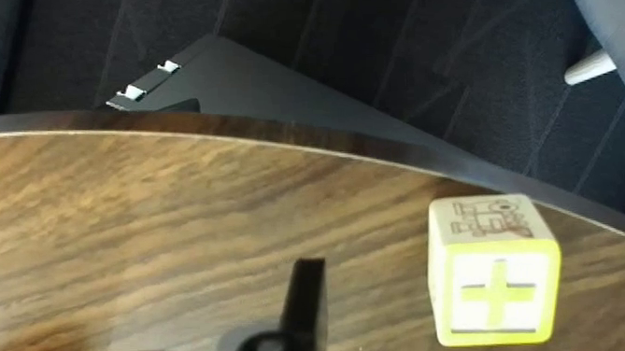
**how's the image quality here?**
Soft and slightly blurry

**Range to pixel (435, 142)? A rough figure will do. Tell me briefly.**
Close to 123 cm.

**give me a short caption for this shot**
Toy block near a curved table edge

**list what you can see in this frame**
A block with a plus sign, a wood-grain tabletop, a dark gripper part, a dark flat panel below the table, dark carpet and a white-tipped leg.

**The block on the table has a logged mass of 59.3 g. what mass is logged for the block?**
The block's logged mass is 59.3 g.

